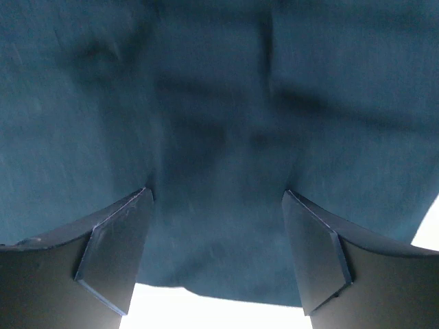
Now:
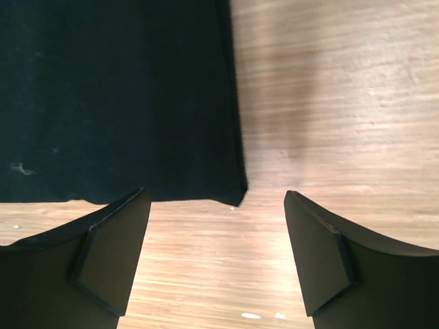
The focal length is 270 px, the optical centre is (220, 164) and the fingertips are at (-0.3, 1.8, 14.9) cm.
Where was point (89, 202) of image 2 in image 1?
[190, 292]
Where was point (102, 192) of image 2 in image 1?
[209, 285]
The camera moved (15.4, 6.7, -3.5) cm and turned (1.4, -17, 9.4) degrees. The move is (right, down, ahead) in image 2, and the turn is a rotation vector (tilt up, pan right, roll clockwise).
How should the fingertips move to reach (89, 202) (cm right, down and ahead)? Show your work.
Same point in image 1: (190, 292)
Lens distortion: small
Without the rotation = (190, 292) rotated by (-1.4, 17, -9.4) degrees = (293, 300)
Shift in x = 293 - 89 = 204 px
Pixels from centre = 293 - 220 = 73 px
Depth = (focal length * move right - pixels from centre * move ahead) / shift = (270 * 15.4 - 73 * (-3.5)) / 204 = (4158 - (-255.5)) / 204 = 4413.5 / 204 = 21.6 cm
Right of the camera = (x - centre x) * depth / focal length = (89 - 220) * 21.6 / 270 = -10.5 cm
Down from the camera = (y - centre y) * depth / focal length = (202 - 164) * 21.6 / 270 = 3.0 cm
Offset = (right, down, depth) - fingertips = (-10.5, 3.0, 21.6) - (-0.3, 1.8, 14.9) = (-10.2, 1.2, 6.7) cm
Between the fingers? no
